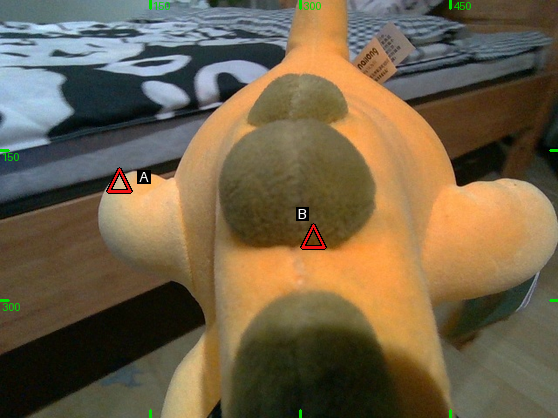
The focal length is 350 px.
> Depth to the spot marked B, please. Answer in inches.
Approximately 2.4 in
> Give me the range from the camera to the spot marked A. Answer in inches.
Approximately 5.6 in
